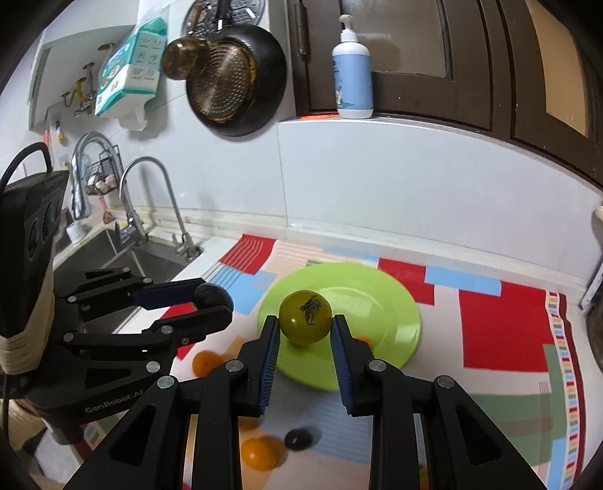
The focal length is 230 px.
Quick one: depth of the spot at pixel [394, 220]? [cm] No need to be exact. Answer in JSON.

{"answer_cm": 36}

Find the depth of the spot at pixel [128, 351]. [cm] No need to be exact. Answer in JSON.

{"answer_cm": 8}

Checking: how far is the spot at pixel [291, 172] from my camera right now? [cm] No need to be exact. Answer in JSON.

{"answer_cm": 39}

